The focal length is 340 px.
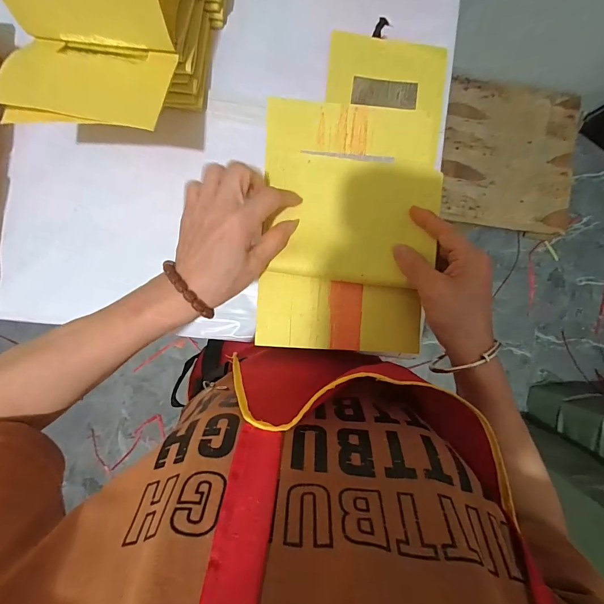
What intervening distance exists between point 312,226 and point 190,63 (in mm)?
276

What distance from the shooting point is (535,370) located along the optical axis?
4.730 feet

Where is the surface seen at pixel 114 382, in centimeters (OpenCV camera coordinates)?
(-75.5, 32.6, 135.8)

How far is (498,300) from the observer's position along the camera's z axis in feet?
4.92

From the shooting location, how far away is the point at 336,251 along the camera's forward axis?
30.1 cm

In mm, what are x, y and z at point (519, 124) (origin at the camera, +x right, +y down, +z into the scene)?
(800, -650, 1237)

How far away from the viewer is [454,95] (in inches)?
51.28

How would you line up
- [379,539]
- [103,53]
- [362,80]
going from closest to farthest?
[379,539], [103,53], [362,80]

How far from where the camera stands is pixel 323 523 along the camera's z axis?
0.16 m

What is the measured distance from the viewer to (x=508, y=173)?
1297mm

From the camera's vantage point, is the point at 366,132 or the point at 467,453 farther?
the point at 366,132

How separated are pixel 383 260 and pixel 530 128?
4.465 ft

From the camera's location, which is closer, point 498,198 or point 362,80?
point 362,80

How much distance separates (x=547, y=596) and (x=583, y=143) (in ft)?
5.94

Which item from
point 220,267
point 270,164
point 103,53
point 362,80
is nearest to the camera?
point 220,267

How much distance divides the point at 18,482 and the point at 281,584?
0.17 metres

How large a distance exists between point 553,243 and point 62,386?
1.70 meters

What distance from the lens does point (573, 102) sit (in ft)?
4.38

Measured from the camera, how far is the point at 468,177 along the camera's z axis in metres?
1.33

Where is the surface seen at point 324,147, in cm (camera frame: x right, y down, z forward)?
(2.1, -14.5, 31.4)

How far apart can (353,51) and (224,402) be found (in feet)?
1.58

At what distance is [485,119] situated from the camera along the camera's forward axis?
3.981ft

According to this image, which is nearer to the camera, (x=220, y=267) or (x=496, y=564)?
(x=496, y=564)
